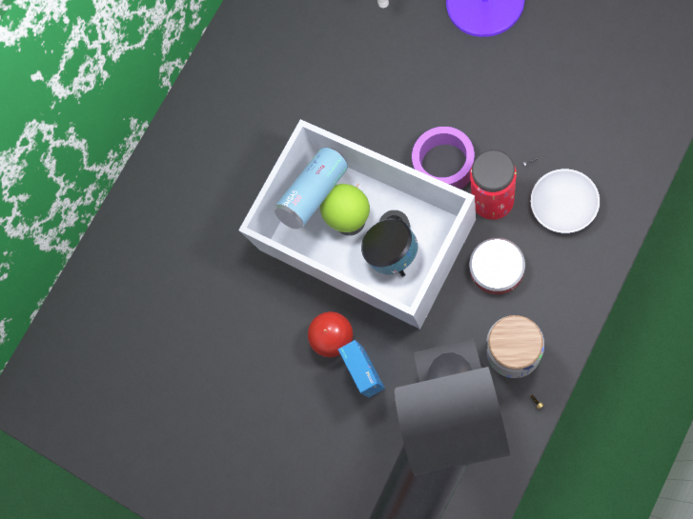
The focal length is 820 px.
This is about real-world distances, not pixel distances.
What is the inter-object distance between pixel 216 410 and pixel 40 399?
30.6 centimetres

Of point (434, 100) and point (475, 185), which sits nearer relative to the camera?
point (475, 185)

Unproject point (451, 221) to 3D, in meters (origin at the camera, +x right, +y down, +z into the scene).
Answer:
(0.170, -0.062, 1.323)

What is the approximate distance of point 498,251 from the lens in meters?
1.265

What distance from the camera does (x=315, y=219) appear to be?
1.363 metres

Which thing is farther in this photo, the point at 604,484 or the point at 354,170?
the point at 604,484

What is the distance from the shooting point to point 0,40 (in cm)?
106.9

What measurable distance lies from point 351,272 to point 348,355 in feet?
0.552

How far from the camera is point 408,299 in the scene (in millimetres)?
1304

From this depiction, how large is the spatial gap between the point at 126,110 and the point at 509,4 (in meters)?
0.674

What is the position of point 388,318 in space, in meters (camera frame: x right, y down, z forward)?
(0.067, 0.094, 1.305)

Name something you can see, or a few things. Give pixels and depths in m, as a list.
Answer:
- jar (493,184): 1.176 m
- box (361,369): 1.205 m
- can (497,266): 1.260 m

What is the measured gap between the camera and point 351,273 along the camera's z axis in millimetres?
1330

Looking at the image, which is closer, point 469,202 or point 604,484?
point 469,202

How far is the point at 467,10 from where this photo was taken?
139.7cm

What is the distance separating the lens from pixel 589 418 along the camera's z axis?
5.949 feet

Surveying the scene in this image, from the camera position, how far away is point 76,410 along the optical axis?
135.6cm

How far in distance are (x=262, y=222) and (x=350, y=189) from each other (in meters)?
0.151
